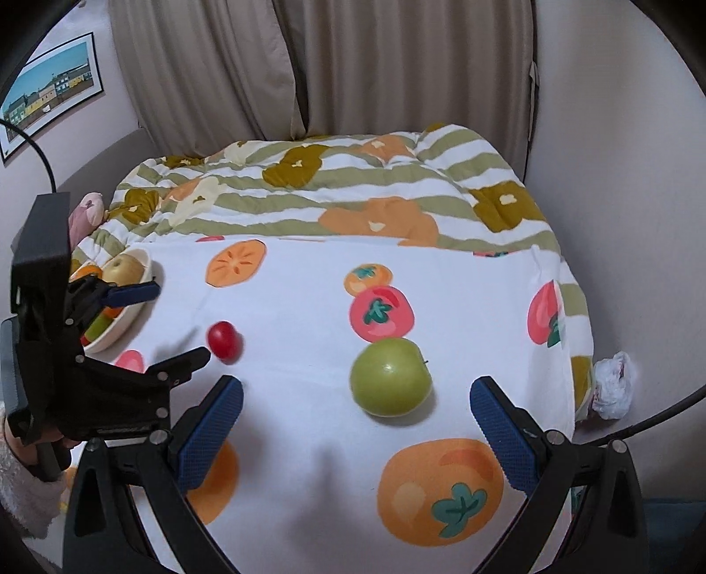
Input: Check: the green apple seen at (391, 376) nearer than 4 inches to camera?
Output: Nope
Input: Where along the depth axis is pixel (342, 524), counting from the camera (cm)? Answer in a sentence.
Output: Pixel (342, 524) is at a depth of 13.7 centimetres.
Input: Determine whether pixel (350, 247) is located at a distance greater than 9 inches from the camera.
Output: Yep
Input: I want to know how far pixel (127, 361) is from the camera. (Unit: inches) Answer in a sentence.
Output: Pixel (127, 361) sits 9.2 inches from the camera.
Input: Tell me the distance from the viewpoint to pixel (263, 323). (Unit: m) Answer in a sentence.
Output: Measured from the camera, pixel (263, 323) is 0.251 metres away.
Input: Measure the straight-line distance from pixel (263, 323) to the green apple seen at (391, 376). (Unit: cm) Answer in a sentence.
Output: Pixel (263, 323) and the green apple seen at (391, 376) are 14.5 centimetres apart.
